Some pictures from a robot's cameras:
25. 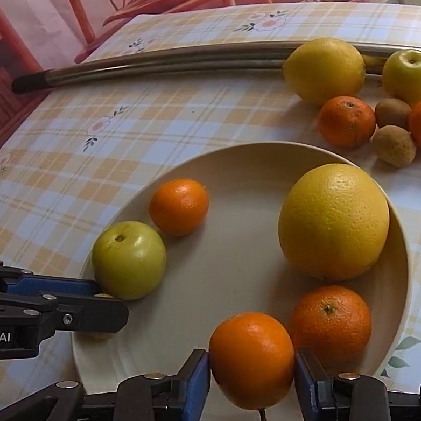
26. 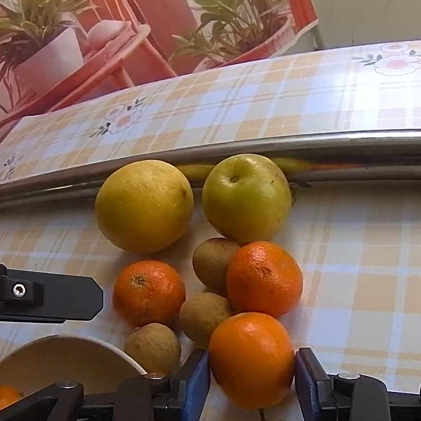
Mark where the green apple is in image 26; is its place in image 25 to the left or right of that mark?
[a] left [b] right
a
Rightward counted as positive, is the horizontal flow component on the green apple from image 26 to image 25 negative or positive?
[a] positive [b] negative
b
